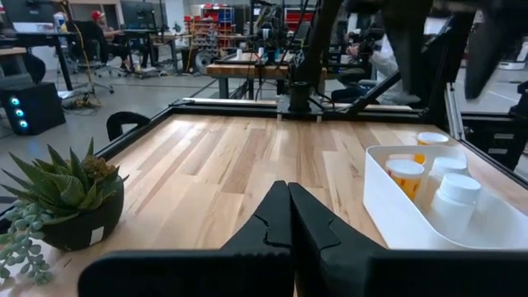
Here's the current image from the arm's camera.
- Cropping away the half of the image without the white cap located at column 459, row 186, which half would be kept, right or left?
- Right.
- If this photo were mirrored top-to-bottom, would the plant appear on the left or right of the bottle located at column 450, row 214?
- Left.
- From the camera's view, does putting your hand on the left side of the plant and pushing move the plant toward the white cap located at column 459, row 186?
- Yes.
